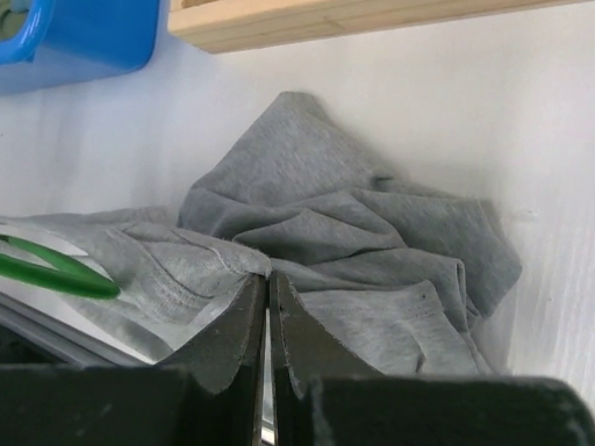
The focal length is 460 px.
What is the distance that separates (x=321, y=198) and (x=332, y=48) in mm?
119

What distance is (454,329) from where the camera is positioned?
219 millimetres

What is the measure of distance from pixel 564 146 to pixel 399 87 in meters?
0.103

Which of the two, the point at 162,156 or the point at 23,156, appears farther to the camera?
the point at 23,156

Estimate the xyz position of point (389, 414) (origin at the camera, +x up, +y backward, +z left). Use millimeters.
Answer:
(-14, -33, -7)

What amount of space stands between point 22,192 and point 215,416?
0.602 m

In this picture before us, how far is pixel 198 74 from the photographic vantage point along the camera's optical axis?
1.289 ft

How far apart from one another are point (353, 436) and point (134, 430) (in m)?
0.015

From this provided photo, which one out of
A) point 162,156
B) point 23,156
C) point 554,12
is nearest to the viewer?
point 554,12

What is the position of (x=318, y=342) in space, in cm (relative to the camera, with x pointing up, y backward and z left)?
(-2.3, -8.9, -0.4)

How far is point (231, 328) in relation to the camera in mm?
95

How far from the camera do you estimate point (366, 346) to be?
0.235 metres

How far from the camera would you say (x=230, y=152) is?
0.359 meters

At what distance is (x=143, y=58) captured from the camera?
41.9 cm

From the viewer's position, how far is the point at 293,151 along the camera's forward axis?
30.2 cm

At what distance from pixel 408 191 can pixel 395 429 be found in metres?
0.252

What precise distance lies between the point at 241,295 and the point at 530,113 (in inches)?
8.37

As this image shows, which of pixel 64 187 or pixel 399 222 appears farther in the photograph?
pixel 64 187

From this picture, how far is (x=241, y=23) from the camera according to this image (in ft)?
1.033

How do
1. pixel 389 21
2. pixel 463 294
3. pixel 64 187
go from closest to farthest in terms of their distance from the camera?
pixel 463 294 → pixel 389 21 → pixel 64 187

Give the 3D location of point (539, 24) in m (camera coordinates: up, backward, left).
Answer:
(0.110, -0.253, -0.134)

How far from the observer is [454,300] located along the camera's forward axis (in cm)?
22.2

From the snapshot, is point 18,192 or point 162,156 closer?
point 162,156
